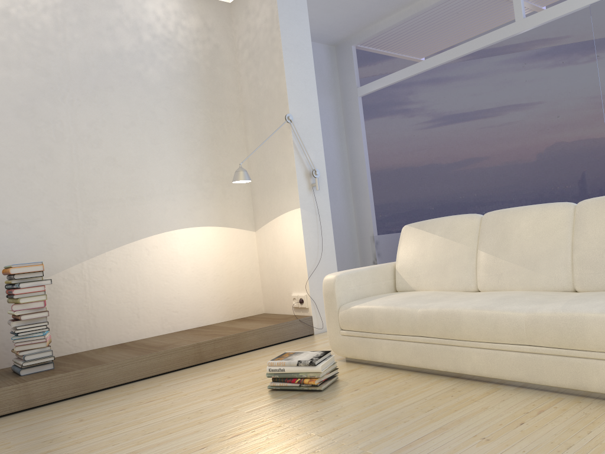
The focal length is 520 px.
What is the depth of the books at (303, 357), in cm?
293.8
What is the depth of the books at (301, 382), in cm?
293.4
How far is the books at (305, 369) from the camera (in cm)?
293.4
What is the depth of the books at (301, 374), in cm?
293.3
